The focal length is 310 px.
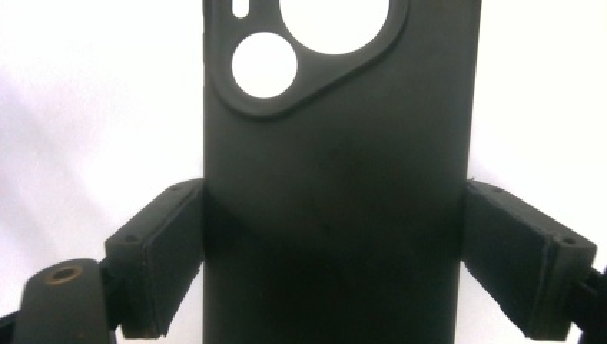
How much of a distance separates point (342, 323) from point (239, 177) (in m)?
0.048

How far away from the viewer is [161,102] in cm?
21.7

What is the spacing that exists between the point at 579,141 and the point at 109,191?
0.975 ft

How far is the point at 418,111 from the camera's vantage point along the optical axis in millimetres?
77

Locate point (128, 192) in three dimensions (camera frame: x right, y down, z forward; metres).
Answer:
(-0.107, 0.013, 0.190)

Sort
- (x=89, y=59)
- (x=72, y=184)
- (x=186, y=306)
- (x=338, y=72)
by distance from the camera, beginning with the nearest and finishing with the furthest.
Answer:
1. (x=338, y=72)
2. (x=186, y=306)
3. (x=72, y=184)
4. (x=89, y=59)

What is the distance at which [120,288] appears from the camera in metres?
0.056

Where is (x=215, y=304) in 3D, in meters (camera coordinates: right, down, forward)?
(-0.024, 0.036, 0.084)

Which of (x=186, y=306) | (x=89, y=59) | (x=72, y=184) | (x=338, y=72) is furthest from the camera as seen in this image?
(x=89, y=59)

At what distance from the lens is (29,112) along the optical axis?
0.215 metres

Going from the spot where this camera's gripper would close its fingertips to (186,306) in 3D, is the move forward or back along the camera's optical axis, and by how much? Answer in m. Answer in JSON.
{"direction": "forward", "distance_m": 0.050}

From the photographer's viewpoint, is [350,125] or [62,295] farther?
[350,125]

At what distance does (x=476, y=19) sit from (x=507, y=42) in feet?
0.656

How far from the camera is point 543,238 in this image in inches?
2.41

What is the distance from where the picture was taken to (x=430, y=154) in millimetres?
78

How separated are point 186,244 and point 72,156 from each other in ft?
0.588

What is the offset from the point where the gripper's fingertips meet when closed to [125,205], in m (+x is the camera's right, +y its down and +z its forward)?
(-0.116, 0.014, 0.074)

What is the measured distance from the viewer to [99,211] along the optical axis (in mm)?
185

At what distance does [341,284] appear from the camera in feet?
0.269

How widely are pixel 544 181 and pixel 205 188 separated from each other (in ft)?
0.662

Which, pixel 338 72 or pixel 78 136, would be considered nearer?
pixel 338 72

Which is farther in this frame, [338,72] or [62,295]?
[338,72]

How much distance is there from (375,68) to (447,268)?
0.056 m

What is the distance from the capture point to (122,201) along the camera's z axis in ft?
0.615

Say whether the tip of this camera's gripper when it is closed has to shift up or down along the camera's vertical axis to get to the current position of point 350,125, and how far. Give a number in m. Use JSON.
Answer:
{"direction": "up", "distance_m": 0.018}

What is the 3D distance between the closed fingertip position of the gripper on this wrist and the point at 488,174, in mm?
130

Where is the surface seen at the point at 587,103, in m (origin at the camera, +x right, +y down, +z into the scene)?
(0.192, -0.046, 0.209)
